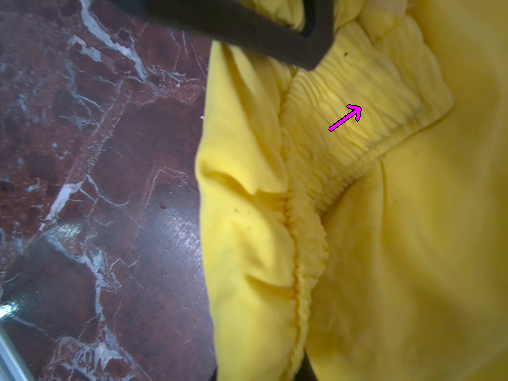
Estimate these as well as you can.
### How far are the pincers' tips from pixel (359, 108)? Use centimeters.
approximately 9.8 centimeters

